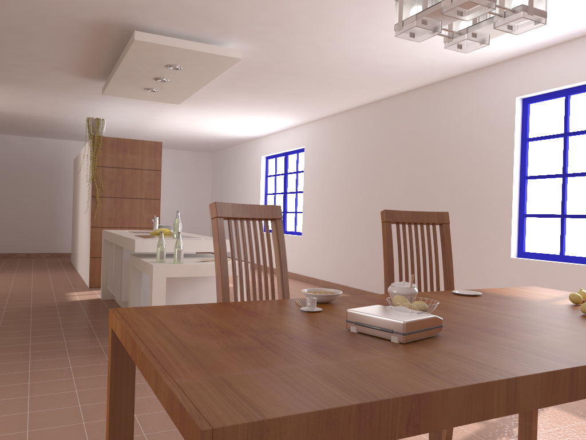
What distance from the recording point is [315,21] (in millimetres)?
3843

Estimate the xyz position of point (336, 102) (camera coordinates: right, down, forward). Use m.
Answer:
(0.56, -1.51, 6.53)

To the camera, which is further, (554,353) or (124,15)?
(124,15)

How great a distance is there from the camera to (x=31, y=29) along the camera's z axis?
420 cm

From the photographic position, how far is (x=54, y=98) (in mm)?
6766

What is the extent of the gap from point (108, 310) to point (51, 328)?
0.87m

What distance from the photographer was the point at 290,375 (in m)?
0.89

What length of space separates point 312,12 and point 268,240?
2339 mm

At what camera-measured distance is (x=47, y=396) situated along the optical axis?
276 cm

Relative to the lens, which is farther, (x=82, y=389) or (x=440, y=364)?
(x=82, y=389)

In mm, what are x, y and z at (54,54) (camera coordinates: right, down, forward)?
(-2276, -1582, 4845)

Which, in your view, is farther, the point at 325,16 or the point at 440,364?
the point at 325,16

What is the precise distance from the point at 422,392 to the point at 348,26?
3.58 meters

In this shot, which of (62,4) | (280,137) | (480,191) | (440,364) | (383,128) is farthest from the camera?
(280,137)

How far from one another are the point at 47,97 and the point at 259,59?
3485 millimetres

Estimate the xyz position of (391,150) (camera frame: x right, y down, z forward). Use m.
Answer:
(1.19, -0.83, 6.10)

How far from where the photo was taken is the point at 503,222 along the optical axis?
4.62 metres

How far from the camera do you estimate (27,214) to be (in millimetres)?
10503

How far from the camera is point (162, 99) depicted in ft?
19.8

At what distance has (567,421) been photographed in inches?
104

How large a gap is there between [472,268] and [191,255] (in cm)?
268

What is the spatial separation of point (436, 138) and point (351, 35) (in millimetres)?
1799

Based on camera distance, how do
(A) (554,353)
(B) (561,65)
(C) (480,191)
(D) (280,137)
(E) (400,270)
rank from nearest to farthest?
(A) (554,353) < (E) (400,270) < (B) (561,65) < (C) (480,191) < (D) (280,137)
